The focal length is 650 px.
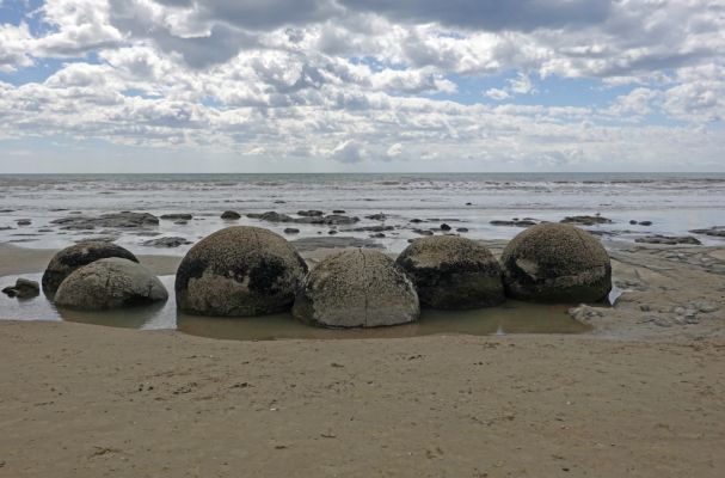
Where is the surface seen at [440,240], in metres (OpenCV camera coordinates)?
(1.25, 0.03, 10.41)

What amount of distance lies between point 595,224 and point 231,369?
69.0 feet

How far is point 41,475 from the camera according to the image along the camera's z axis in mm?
4191

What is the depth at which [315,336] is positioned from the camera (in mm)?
8422

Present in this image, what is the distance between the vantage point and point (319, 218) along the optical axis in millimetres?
27016

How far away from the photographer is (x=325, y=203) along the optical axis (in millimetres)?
39406

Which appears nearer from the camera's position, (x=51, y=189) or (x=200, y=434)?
(x=200, y=434)

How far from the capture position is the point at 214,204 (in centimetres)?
3762

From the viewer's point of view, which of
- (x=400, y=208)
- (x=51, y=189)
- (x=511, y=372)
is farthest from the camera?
(x=51, y=189)

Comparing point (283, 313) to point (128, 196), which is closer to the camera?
point (283, 313)

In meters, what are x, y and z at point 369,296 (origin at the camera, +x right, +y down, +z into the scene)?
(0.10, 0.79, 8.85)

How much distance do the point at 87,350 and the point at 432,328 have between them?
437cm

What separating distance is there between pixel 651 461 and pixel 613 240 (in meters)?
15.8

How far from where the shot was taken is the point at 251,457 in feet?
14.5

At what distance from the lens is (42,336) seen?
7938 mm

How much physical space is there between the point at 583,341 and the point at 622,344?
443mm

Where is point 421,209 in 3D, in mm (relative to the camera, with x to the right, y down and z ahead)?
(3049, -1524, 33781)

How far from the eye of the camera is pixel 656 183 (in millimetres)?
78938

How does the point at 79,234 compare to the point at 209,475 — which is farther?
the point at 79,234

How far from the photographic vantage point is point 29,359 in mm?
6891

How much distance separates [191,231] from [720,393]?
18.7m

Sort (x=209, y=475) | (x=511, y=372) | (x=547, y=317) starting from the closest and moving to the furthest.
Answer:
(x=209, y=475) < (x=511, y=372) < (x=547, y=317)

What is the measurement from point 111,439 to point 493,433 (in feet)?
9.23
